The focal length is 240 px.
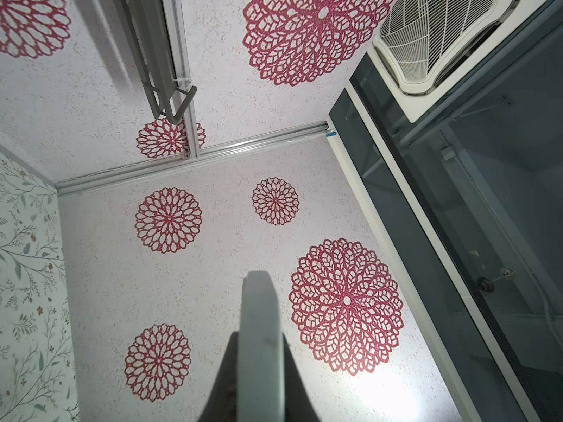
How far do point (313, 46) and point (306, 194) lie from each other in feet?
1.418

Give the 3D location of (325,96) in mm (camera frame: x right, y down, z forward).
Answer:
(144, -368, 823)

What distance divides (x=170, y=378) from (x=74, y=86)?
0.697 metres

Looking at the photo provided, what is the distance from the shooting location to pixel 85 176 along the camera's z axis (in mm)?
684

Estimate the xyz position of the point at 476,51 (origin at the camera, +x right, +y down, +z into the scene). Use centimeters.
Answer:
(110.4, -85.5, 148.0)

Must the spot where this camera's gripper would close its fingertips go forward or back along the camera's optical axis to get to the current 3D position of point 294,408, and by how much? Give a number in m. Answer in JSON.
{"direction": "back", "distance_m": 0.036}

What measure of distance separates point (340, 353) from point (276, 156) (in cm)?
65.1

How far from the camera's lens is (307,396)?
2.45 inches

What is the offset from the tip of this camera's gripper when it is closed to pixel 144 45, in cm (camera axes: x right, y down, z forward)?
(-19.8, -28.7, 24.4)

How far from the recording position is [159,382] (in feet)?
1.961

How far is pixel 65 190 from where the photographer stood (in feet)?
2.174

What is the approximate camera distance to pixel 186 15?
0.422 metres

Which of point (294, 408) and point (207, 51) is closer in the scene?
point (294, 408)

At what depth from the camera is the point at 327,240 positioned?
84.5 centimetres

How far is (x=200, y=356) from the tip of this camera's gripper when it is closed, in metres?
0.675

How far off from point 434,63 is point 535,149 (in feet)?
3.700

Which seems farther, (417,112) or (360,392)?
(417,112)

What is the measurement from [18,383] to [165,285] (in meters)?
0.341

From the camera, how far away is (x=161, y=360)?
61.3 centimetres

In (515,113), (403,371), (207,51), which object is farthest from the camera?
(515,113)

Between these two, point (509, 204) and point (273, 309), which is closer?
point (273, 309)

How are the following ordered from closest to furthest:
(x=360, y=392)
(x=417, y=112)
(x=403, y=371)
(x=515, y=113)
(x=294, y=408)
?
(x=294, y=408)
(x=360, y=392)
(x=403, y=371)
(x=417, y=112)
(x=515, y=113)

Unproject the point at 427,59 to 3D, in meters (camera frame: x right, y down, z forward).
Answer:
(0.963, -0.948, 1.690)

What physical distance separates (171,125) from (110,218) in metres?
0.337

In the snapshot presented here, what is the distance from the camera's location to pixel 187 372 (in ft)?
2.039

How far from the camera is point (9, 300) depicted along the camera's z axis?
0.380 m

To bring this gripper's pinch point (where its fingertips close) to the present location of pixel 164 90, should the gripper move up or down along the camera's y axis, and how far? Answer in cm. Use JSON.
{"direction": "up", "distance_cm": 25.2}
